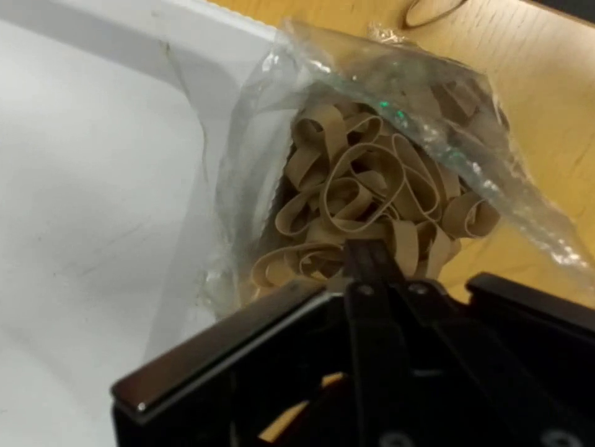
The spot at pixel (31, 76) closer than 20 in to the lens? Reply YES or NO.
YES

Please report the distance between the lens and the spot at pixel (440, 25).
Its depth is about 363 mm.

